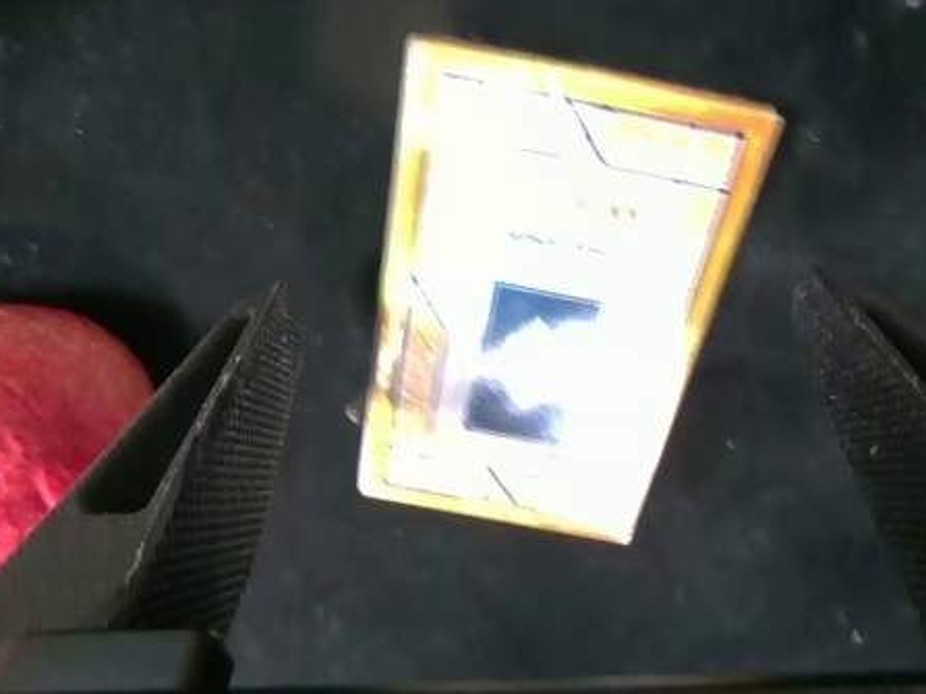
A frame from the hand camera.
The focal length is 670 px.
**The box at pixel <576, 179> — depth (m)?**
The estimated depth of the box at pixel <576, 179> from the camera is 0.117 meters.

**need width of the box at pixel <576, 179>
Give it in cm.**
From the image, the width of the box at pixel <576, 179> is estimated at 6.3 centimeters.

